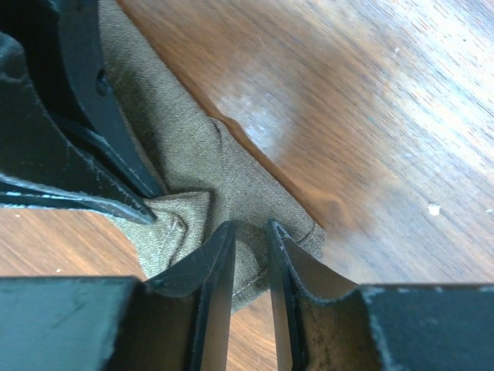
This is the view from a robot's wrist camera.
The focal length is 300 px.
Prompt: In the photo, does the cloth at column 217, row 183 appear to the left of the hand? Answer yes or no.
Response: Yes

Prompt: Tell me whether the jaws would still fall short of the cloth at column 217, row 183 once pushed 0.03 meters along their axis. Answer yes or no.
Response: No

